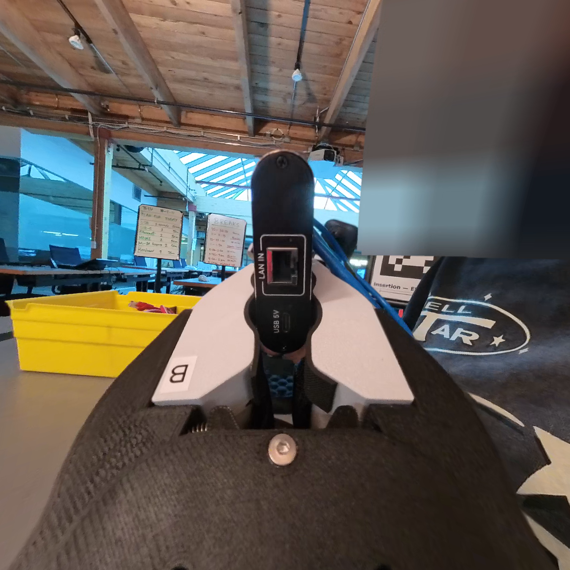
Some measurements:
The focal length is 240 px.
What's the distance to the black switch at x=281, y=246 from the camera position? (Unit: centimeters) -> Looks like 8.7 cm.
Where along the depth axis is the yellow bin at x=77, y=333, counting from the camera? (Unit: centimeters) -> 33.2 cm from the camera.
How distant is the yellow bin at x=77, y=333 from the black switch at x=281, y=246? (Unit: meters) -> It comes to 0.385 m.
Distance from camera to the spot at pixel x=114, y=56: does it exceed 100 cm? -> yes
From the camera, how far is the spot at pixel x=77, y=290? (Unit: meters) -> Close to 2.902 m.
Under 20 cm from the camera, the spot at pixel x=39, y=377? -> no
